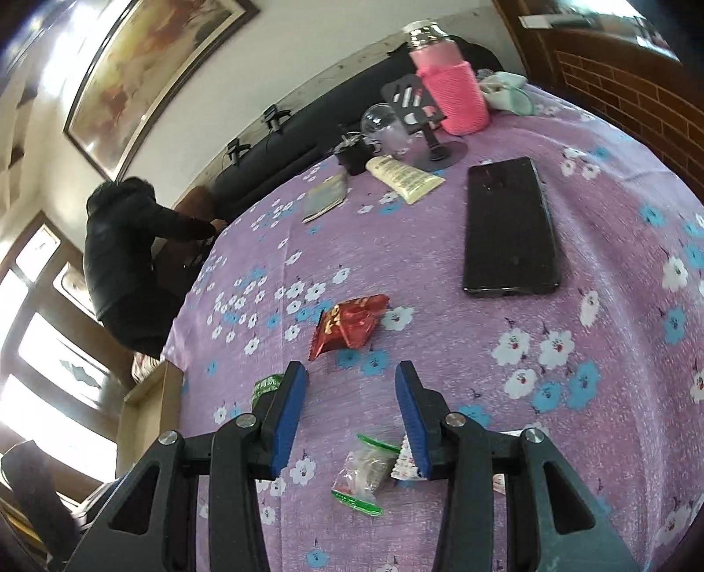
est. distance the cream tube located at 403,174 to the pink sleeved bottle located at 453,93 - 0.146 m
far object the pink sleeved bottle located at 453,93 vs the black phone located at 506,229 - the pink sleeved bottle
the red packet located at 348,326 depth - 0.208 m
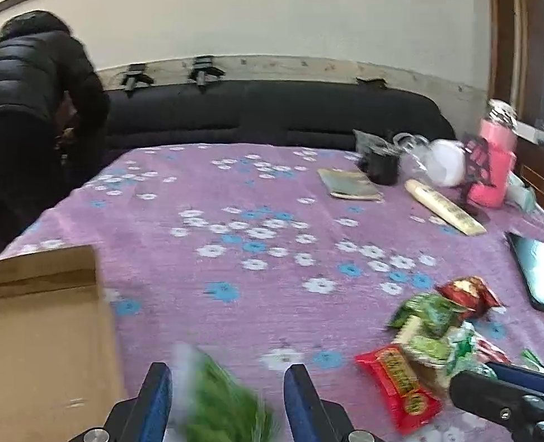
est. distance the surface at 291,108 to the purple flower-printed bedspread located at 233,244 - 1.259 m
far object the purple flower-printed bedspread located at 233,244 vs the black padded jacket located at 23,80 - the black padded jacket
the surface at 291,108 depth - 1.491 m
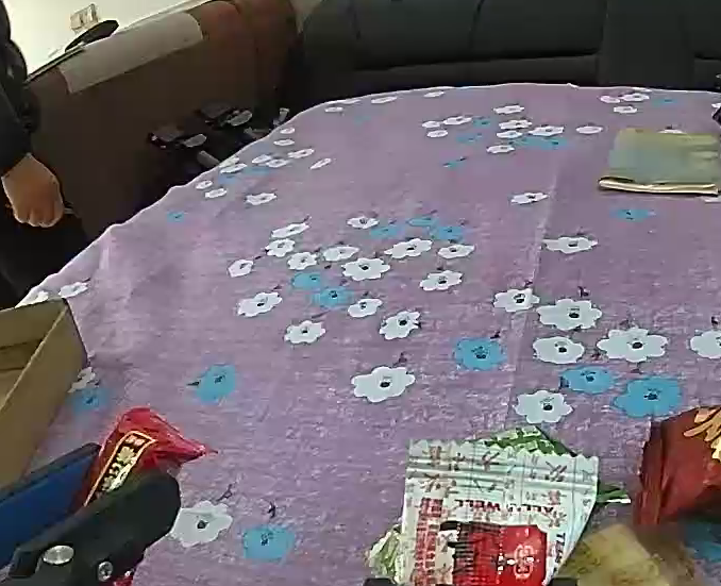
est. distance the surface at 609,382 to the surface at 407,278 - 0.134 m
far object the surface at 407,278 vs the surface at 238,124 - the surface at 238,124
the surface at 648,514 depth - 0.168 m
